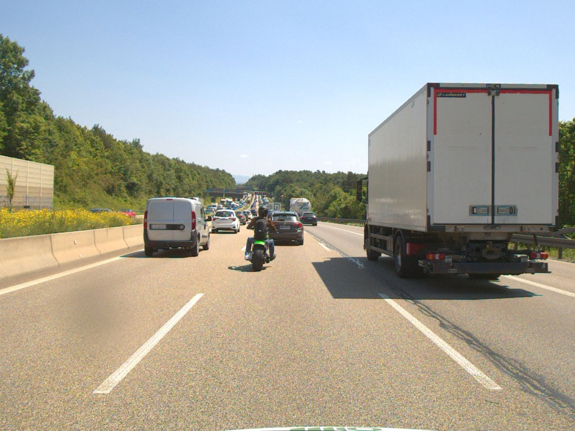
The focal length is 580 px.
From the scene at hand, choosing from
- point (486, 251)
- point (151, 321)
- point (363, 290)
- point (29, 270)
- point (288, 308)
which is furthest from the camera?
point (29, 270)

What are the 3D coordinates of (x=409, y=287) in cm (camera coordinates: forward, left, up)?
(1217, -258, -145)

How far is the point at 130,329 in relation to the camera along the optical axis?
25.1 feet

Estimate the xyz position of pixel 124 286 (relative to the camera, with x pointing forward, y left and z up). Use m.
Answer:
(11.99, 3.33, -1.38)

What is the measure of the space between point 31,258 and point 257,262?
17.6 feet

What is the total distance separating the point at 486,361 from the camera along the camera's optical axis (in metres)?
6.09

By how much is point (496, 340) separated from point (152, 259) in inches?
508

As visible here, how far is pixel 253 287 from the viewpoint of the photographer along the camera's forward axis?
11.9m

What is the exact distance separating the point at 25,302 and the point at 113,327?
10.1ft

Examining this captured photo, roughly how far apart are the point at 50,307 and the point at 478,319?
657cm

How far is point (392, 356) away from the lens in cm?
621

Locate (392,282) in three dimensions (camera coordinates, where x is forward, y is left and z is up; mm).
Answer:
(12844, -2335, -1429)

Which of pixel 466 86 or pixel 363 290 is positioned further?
pixel 363 290

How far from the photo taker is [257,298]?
34.4 feet

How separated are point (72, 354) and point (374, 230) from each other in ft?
42.3

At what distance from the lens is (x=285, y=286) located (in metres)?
12.1

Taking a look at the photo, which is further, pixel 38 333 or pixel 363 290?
pixel 363 290

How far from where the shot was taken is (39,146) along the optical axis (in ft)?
233

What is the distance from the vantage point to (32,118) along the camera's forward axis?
69401 mm

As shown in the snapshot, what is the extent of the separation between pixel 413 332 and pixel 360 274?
280 inches

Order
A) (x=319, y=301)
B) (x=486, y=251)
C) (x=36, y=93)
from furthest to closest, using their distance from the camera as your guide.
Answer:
(x=36, y=93), (x=486, y=251), (x=319, y=301)

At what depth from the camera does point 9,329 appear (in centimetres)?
762

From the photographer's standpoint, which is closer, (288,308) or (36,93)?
(288,308)
